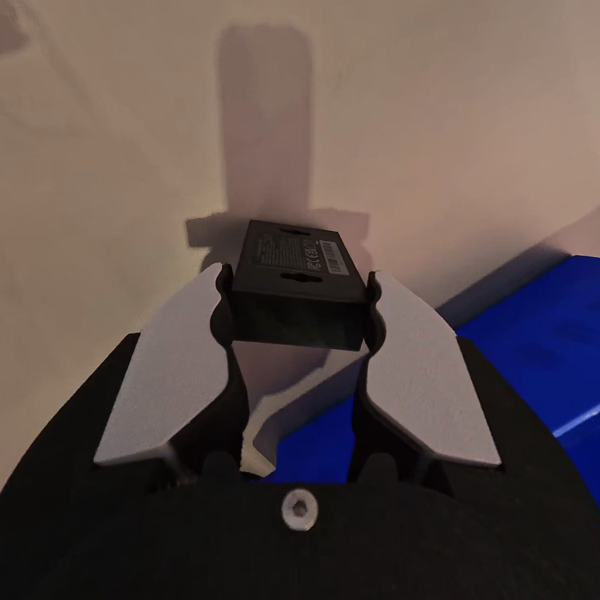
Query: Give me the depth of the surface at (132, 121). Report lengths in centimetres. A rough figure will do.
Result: approx. 16 cm
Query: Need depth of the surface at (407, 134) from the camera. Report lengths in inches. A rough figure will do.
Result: approx. 7 in
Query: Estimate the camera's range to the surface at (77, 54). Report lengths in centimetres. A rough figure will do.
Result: approx. 15 cm
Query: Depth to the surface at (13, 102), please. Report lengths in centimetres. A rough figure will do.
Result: approx. 15 cm
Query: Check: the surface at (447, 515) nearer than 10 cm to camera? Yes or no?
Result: yes
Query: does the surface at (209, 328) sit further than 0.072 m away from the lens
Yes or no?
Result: yes
